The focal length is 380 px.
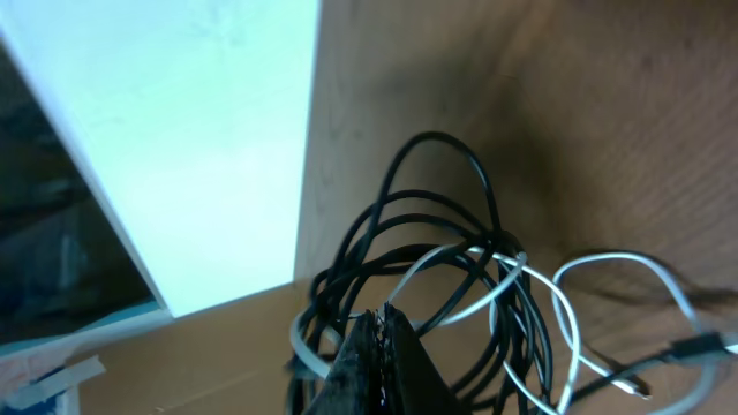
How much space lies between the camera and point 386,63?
0.396 meters

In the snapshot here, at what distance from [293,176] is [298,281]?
41.2 centimetres

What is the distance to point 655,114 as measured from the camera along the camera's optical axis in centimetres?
18.3

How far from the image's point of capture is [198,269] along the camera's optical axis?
3.009ft

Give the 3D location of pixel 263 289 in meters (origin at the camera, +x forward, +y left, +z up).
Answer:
(1.137, 0.311, -0.256)

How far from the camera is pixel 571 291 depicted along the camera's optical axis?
0.250 m

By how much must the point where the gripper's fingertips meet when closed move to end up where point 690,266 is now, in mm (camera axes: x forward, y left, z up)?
(89, -162, 5)

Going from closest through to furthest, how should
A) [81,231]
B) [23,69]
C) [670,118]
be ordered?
[670,118], [23,69], [81,231]

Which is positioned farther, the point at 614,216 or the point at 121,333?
the point at 121,333

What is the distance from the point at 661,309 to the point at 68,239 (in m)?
1.365

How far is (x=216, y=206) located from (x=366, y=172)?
40.2 cm

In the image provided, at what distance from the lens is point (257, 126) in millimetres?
640

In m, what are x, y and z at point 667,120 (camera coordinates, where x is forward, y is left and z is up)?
(0.179, -0.146, 0.041)

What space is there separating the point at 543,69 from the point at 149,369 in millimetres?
1121

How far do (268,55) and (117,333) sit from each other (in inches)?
35.44

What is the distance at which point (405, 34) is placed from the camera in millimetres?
355

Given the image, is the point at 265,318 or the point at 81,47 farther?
the point at 265,318

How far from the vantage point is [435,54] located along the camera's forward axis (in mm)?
322

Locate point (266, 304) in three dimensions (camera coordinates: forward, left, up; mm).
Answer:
(1125, 297, -298)

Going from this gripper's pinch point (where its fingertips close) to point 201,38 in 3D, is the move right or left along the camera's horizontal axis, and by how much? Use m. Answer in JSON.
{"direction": "left", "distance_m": 0.216}

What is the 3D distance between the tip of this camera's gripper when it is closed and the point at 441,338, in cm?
35.5

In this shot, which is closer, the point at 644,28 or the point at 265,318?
the point at 644,28

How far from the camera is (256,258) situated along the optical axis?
0.983m

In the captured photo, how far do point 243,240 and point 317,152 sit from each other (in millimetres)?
351

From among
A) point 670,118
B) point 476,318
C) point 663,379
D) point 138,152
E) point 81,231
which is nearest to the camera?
point 670,118

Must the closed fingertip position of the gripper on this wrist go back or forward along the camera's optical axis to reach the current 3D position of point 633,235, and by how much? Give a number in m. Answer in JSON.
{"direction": "forward", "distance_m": 0.110}

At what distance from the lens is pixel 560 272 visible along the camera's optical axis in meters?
0.253
